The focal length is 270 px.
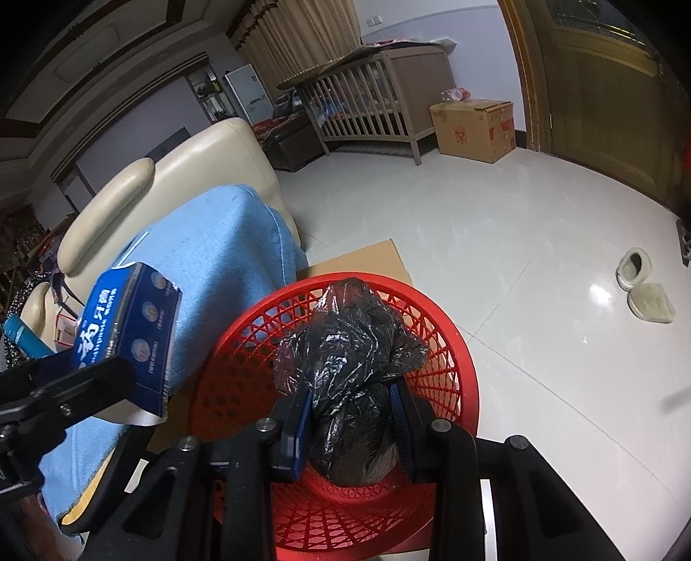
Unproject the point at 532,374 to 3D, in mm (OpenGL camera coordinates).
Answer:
(515, -200, -597)

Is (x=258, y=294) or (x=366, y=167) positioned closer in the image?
(x=258, y=294)

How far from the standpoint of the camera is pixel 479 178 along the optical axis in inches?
50.57

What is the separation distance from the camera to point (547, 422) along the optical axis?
0.50 m

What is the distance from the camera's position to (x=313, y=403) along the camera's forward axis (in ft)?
0.32

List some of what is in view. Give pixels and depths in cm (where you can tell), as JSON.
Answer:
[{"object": "red mesh basket", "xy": [457, 345]}, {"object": "crumpled black plastic bag", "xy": [352, 370], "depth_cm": 10.2}]

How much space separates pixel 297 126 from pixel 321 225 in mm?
1513

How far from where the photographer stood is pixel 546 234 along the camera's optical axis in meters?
0.88

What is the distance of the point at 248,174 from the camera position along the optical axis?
0.83 metres

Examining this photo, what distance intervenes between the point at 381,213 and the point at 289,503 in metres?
1.35

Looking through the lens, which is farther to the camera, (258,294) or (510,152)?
(510,152)

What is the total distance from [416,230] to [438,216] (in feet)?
0.48

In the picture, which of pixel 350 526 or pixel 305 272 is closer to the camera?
pixel 350 526

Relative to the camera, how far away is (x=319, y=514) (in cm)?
18.5

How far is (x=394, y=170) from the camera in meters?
1.67

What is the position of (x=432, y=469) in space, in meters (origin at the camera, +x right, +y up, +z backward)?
(0.024, -0.047, -0.062)

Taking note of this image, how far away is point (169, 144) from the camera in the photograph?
3.04 m

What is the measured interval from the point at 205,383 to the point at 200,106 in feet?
16.50
